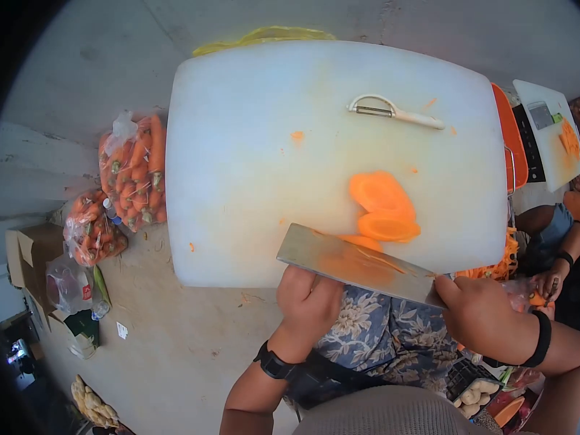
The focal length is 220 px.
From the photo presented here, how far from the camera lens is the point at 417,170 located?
0.264 meters

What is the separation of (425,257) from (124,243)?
1.003m

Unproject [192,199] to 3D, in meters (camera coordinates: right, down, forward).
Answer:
(-0.138, -0.027, 0.292)

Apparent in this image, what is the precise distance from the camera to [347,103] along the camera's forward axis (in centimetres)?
25.9

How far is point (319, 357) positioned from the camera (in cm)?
31.5

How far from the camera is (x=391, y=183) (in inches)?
10.16

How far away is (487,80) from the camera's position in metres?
0.229

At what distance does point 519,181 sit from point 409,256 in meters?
0.480

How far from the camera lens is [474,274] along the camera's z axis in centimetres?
45.7

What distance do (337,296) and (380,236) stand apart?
0.094m

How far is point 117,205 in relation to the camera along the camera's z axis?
1.847 ft

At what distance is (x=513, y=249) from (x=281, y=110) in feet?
2.360

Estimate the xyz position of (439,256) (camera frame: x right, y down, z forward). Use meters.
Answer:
(0.219, 0.056, 0.271)

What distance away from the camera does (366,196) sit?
0.258 meters

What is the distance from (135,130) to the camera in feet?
1.524

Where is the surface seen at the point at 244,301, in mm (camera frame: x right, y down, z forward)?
(-172, 302, 764)
